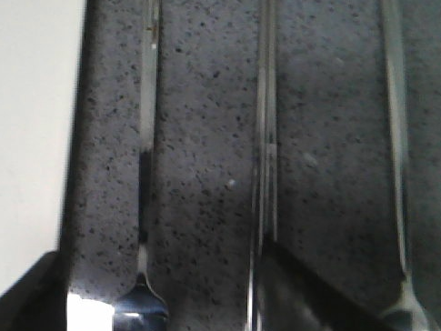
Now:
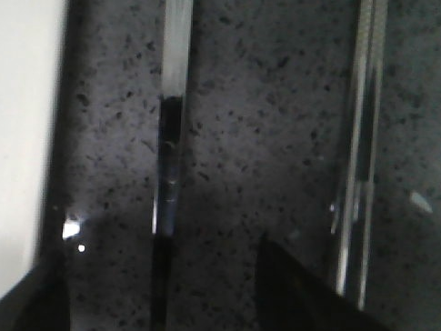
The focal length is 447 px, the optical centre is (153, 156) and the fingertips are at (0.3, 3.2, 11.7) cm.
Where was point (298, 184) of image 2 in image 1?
[231, 149]
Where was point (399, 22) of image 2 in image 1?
[285, 47]
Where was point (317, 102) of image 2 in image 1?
[239, 98]
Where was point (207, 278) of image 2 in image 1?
[175, 214]
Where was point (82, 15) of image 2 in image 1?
[90, 50]
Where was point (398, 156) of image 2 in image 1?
[292, 130]
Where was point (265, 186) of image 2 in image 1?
[210, 152]
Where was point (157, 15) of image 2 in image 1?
[137, 49]
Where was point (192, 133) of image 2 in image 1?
[162, 119]
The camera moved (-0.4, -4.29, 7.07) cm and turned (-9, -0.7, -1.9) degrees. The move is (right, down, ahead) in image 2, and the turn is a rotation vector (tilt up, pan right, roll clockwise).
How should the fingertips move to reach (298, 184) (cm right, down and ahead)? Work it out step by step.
In image 1: (231, 149)
Lens distortion: small
With the camera's turn undone = (231, 149) rotated by (9, 0.7, 1.9) degrees = (239, 81)
Shift in y = 81 - 184 = -103 px
Pixels from centre = 81 - 156 = -75 px
Depth = (focal length * move down - pixels from centre * move ahead) / shift = (447 * (-4.29) - (-75) * 7.07) / (-103) = (-1917.63 - (-530.25)) / (-103) = -1387.38 / (-103) = 13.5 cm
Right of the camera = (x - centre x) * depth / focal length = (298 - 153) * 13.5 / 447 = 4.4 cm
Down from the camera = (y - centre y) * depth / focal length = (184 - 156) * 13.5 / 447 = 0.8 cm
Offset = (right, down, depth) - fingertips = (4.4, 0.8, 13.5) - (0.3, 3.2, 11.7) = (4.1, -2.4, 1.8) cm
Between the fingers? no
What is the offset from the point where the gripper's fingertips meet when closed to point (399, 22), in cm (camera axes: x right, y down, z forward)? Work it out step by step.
In image 1: (285, 47)
Lens distortion: small
With the camera's turn undone = (285, 47) rotated by (9, 0.7, 1.9) degrees = (303, -27)
Shift in x = 303 - 399 = -96 px
Pixels from centre = 303 - 153 = 150 px
Depth = (focal length * move right - pixels from centre * move ahead) / shift = (447 * (-0.4) - 150 * 7.07) / (-96) = (-178.8 - 1060.5) / (-96) = -1239.3 / (-96) = 12.9 cm
Right of the camera = (x - centre x) * depth / focal length = (399 - 153) * 12.9 / 447 = 7.1 cm
Down from the camera = (y - centre y) * depth / focal length = (22 - 156) * 12.9 / 447 = -3.9 cm
Offset = (right, down, depth) - fingertips = (7.1, -3.9, 12.9) - (0.3, 3.2, 11.7) = (6.8, -7.1, 1.2) cm
Between the fingers? no
